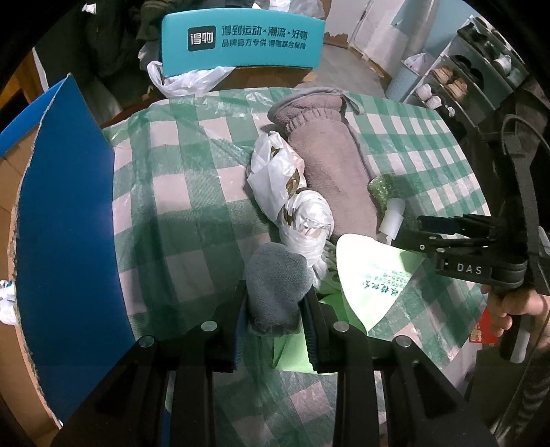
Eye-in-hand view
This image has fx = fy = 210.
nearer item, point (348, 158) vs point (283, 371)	Point (283, 371)
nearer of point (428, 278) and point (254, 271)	Point (254, 271)
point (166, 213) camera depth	15.2 cm
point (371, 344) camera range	6.8 cm
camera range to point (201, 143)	18.4 cm
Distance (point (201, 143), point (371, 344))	20.6 cm
